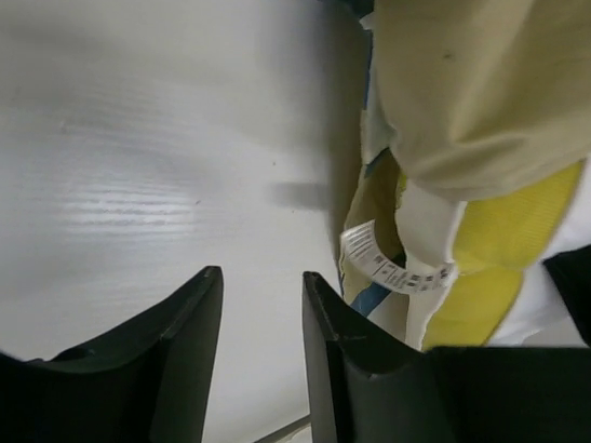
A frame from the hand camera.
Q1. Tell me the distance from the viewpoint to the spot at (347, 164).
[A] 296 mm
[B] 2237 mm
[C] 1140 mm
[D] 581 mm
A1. A

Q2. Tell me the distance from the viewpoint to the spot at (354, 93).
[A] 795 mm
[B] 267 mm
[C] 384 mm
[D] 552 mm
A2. B

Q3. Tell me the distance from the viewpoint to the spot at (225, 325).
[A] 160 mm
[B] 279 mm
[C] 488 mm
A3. B

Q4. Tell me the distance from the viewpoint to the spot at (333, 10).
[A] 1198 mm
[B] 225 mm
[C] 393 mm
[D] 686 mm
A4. B

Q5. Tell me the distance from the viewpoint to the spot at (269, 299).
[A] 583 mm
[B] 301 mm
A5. B

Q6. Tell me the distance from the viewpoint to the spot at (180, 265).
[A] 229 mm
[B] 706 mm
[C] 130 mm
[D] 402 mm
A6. A

